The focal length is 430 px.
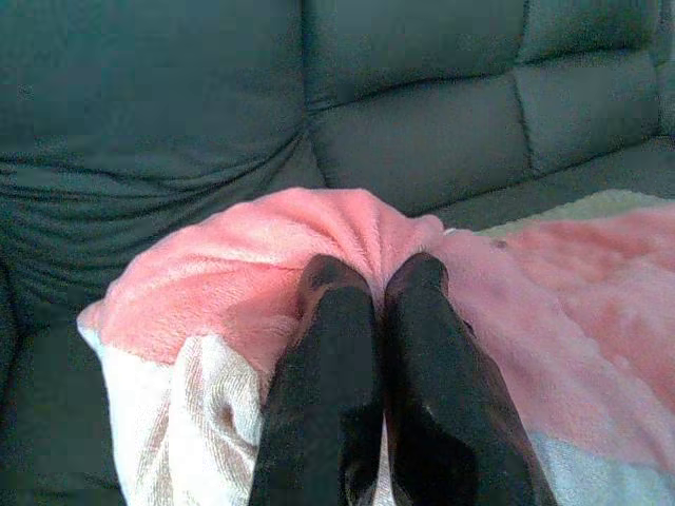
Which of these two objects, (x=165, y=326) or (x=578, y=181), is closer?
(x=165, y=326)

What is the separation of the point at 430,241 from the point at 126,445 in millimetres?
91

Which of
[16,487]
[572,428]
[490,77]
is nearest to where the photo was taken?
[572,428]

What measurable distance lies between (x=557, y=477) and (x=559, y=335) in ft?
0.13

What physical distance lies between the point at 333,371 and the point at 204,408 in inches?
1.35

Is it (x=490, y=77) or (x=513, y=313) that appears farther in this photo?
(x=490, y=77)

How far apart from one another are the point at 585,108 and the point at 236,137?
31.55 inches

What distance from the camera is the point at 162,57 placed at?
52.3cm

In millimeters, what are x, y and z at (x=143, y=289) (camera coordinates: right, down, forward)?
(-57, 11, 123)

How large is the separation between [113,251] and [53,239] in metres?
0.07

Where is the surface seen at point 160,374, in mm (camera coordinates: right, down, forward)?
(-43, 29, 103)

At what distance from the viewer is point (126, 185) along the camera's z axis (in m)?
0.54

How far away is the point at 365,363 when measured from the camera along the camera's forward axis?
0.06 meters

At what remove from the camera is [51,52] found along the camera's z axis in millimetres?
468

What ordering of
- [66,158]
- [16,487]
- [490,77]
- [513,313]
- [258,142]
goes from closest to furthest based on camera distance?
[513,313]
[16,487]
[66,158]
[258,142]
[490,77]

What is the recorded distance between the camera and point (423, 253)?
108 millimetres

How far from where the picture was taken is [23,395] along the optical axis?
461 mm

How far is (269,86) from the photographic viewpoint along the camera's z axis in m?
0.62

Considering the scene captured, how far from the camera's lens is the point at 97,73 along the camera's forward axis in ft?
1.62

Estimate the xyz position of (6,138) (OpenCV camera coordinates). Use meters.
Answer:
(-0.377, -0.129, 0.481)

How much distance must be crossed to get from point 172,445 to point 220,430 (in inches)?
0.58

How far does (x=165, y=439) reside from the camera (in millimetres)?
96

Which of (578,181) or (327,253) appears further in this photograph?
(578,181)
